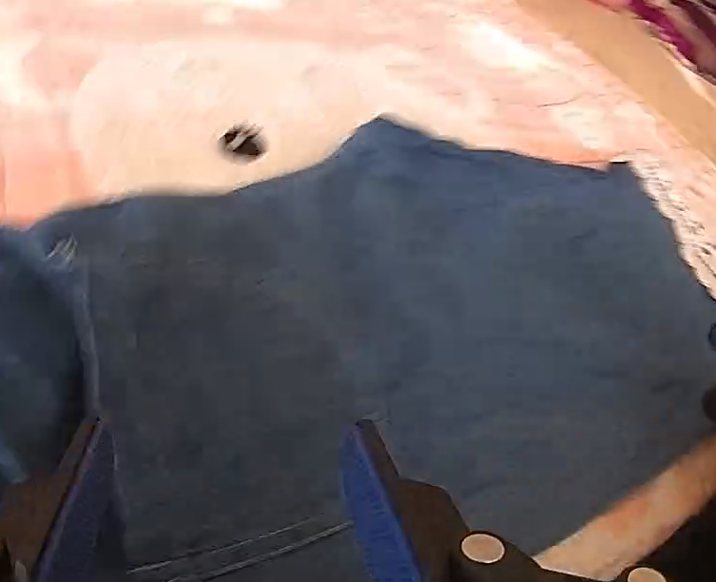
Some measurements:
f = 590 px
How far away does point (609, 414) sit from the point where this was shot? 26.2 centimeters
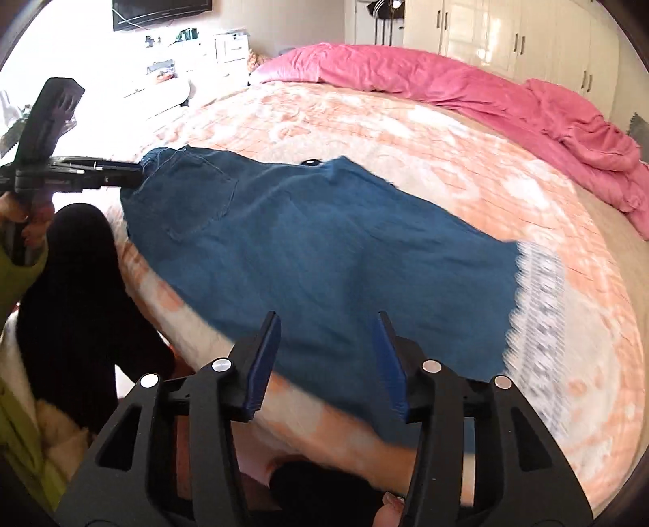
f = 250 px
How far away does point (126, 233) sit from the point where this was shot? 26.0 centimeters
